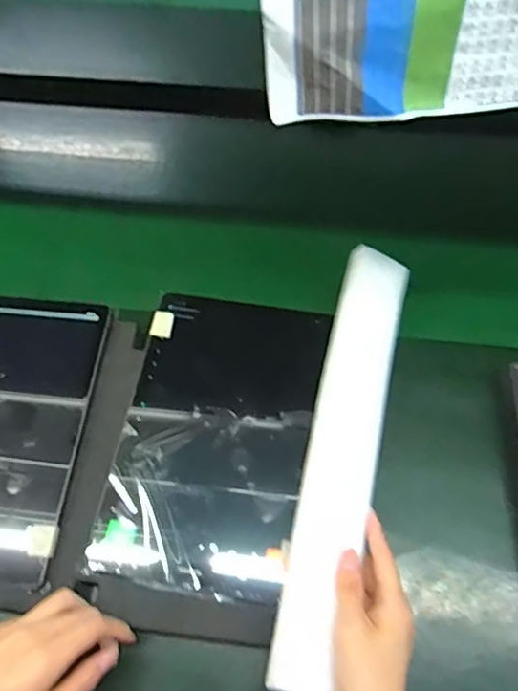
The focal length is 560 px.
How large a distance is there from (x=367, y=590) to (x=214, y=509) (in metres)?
0.135

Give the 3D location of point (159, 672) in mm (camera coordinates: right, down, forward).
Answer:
(-79, 257, 408)

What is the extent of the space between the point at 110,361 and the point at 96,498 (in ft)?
0.424

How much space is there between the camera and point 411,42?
29.9 cm

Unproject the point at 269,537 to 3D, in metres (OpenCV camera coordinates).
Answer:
(0.008, 0.153, 0.423)

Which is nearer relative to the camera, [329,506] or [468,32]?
[468,32]

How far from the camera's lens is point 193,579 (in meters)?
0.412

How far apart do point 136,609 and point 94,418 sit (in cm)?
16.8

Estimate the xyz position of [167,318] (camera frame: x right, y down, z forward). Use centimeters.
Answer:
(-8.7, -2.3, 53.8)

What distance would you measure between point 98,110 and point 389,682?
0.754 meters

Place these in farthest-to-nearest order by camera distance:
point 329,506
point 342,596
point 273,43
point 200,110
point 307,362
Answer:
1. point 200,110
2. point 307,362
3. point 329,506
4. point 342,596
5. point 273,43

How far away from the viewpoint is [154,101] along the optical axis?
0.787 metres

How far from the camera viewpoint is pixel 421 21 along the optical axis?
0.964ft

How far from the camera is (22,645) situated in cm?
34.6

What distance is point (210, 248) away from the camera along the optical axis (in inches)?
25.15

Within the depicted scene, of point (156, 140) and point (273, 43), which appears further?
point (156, 140)

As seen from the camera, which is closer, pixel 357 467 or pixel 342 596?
pixel 342 596

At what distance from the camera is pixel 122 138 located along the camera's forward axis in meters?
0.805

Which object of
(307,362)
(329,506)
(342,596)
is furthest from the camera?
(307,362)

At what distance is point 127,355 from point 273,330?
0.138 metres

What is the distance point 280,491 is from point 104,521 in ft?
0.482

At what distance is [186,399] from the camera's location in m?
0.496

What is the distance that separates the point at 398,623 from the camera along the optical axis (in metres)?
0.354
